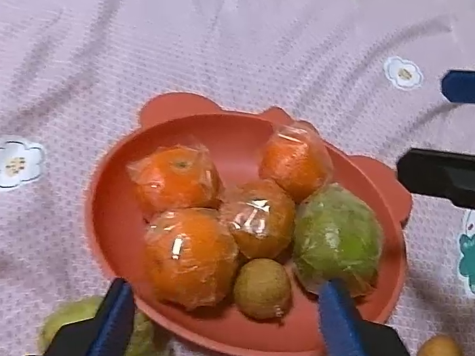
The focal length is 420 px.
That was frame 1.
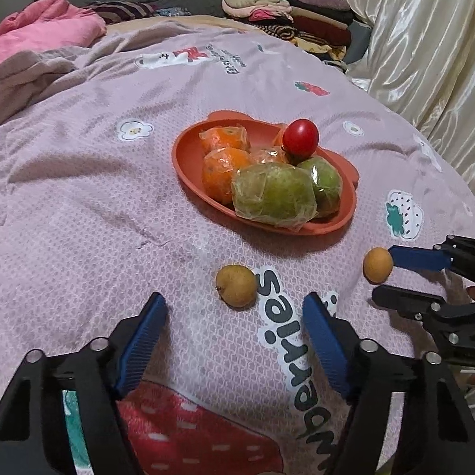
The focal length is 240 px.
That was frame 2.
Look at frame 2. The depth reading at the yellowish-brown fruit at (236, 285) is 0.130 m.
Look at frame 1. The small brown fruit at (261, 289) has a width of 0.027 m.
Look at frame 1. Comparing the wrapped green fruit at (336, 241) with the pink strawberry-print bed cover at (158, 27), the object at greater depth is the pink strawberry-print bed cover.
